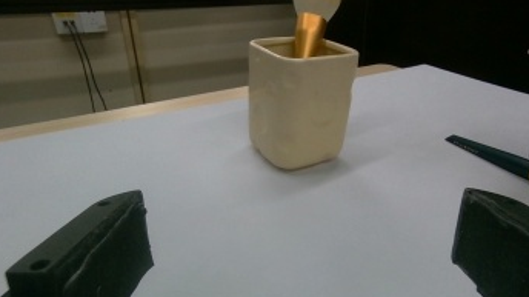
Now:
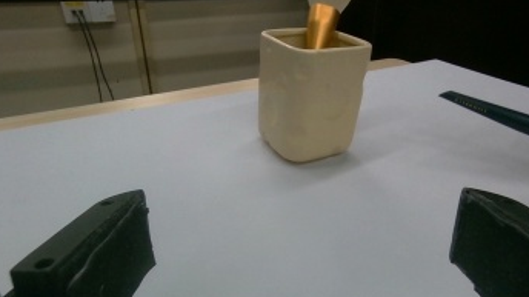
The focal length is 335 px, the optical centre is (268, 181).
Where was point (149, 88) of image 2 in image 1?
[142, 97]
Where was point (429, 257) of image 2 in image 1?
[420, 262]
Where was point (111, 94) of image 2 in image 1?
[104, 104]
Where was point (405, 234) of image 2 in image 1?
[396, 239]
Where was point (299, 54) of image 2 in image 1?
[287, 63]
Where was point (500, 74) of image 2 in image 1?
[489, 77]
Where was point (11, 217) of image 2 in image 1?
[0, 231]
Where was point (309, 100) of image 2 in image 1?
[298, 108]
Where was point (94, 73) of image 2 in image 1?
[86, 83]
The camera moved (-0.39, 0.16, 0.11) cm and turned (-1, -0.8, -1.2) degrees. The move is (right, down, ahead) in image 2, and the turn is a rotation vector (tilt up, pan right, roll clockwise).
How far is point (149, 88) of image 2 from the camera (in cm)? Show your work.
In image 1: (142, 97)
Lens distortion: small
Corrected for the turn = (142, 97) rotated by (1, 0.8, 1.2) degrees = (149, 89)
Parallax in y = 89 − 88 = 1 px, too small to triangulate
Depth ≈ 145.8 cm
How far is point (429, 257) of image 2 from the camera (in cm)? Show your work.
In image 1: (420, 262)
Lens distortion: small
Corrected for the turn = (420, 262) rotated by (1, 0.8, 1.2) degrees = (423, 260)
Parallax in x = 423 − 429 = -6 px, too small to triangulate
Depth ≈ 23.3 cm
